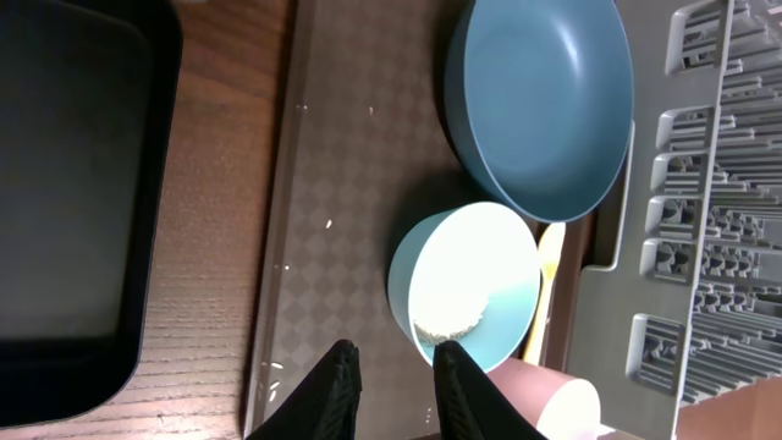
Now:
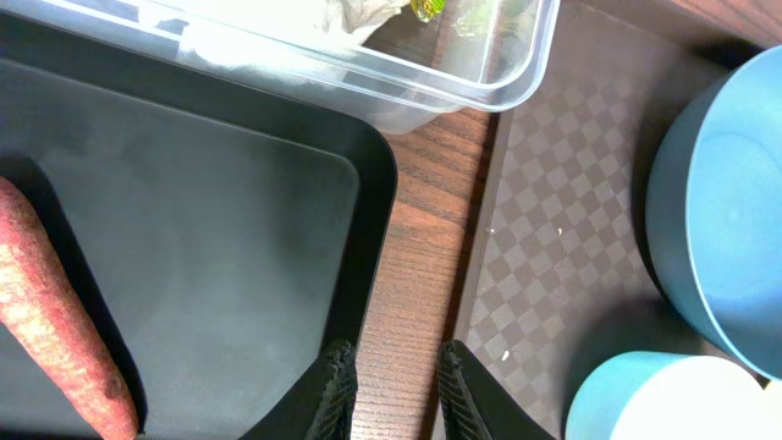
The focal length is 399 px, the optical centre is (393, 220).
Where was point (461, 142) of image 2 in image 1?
[264, 19]
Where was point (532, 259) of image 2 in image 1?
[345, 136]
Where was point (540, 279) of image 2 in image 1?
[355, 155]
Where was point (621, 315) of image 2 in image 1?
[430, 186]
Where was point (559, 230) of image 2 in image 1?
[369, 109]
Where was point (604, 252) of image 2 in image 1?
[412, 131]
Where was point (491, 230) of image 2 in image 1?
[304, 107]
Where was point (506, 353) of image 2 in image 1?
[329, 222]
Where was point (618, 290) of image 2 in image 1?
[427, 164]
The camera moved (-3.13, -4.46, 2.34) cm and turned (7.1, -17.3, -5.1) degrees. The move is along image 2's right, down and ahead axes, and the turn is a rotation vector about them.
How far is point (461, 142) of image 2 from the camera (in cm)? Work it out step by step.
Match in image 1: (264, 19)
Lens distortion: small
Corrected for the turn = (264, 19) rotated by (-7.1, 17.3, 5.1) degrees = (406, 80)
Shift in y = 80 − 142 = -62 px
Pixels from centre = 80 − 220 = -140 px
Depth = (focal length × move down − pixels from centre × move ahead) / shift = (399 × (-4.46) − (-140) × 2.34) / (-62) = (-1779.54 − (-327.6)) / (-62) = -1451.94 / (-62) = 23.4 cm
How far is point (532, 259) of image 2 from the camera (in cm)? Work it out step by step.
Match in image 1: (345, 136)
Lens distortion: small
Corrected for the turn = (345, 136) rotated by (-7.1, 17.3, 5.1) degrees = (472, 188)
Shift in y = 188 − 259 = -71 px
Pixels from centre = 188 − 220 = -32 px
Depth = (focal length × move down − pixels from centre × move ahead) / shift = (399 × (-4.46) − (-32) × 2.34) / (-71) = (-1779.54 − (-74.88)) / (-71) = -1704.66 / (-71) = 24.0 cm
